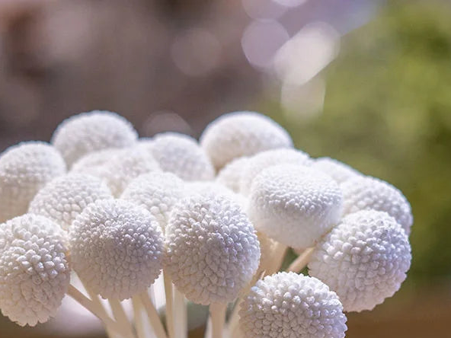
- the white flower ball at <27, 269> observed depth: 29 centimetres
